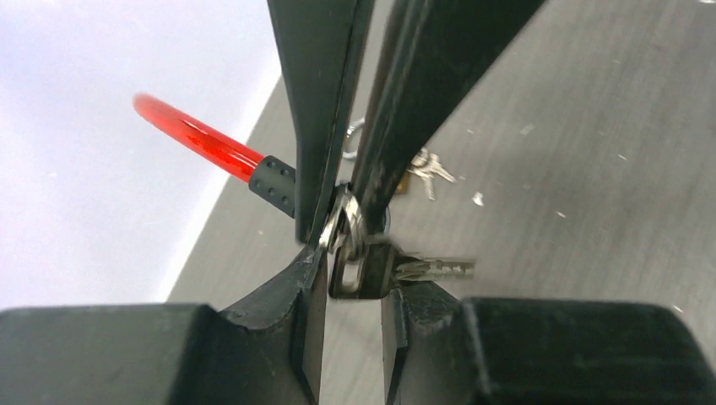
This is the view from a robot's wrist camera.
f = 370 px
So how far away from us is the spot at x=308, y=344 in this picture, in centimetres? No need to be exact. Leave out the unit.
9
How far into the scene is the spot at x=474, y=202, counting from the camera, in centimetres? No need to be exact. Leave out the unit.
29
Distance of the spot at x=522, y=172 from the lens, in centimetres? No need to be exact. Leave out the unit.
27
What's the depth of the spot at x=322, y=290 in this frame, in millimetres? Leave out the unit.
122
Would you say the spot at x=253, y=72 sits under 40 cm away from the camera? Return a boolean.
False
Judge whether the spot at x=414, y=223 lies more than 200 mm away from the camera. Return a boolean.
True
